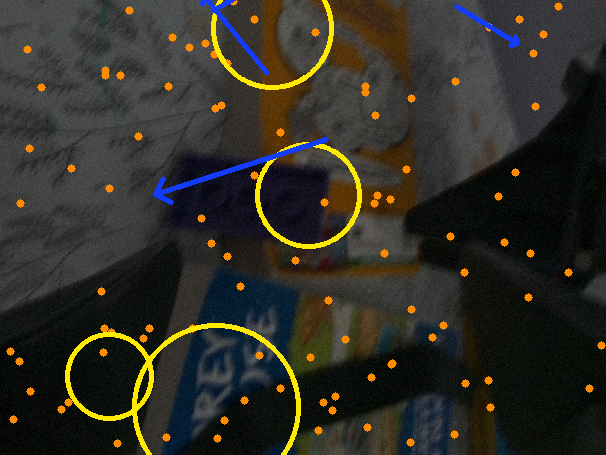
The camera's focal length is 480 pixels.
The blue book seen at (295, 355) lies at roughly 20.8 centimeters from the camera.
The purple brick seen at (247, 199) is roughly 3.1 centimeters across.
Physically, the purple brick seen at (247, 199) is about 6.4 centimeters in length.
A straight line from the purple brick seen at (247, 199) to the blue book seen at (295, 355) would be 7.1 centimeters long.
